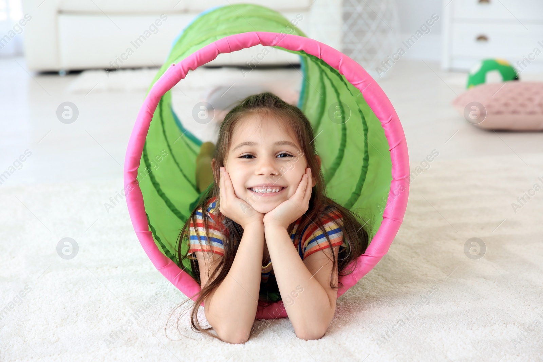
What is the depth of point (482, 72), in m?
2.686
